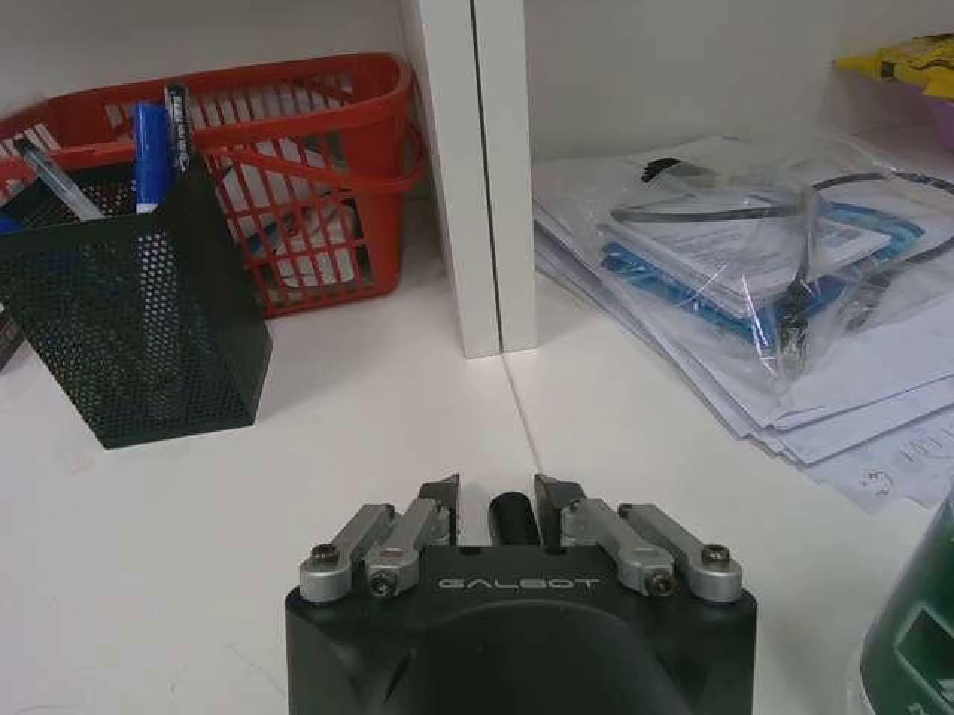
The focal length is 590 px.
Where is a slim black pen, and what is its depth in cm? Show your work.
Position in the image: (512, 514)
Opposite edges: (489, 519), (534, 519)
Apparent size = 534 - 489 = 45 px
Physical size: about 1.6 cm
Distance from the camera = focal length * physical size / apparent size = 590 * 1.6 / 45 = 21.0 cm
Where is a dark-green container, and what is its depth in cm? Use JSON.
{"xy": [913, 633], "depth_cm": 11.6}
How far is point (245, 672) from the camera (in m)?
0.18
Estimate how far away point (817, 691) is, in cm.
16.3
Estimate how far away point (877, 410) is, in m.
0.23
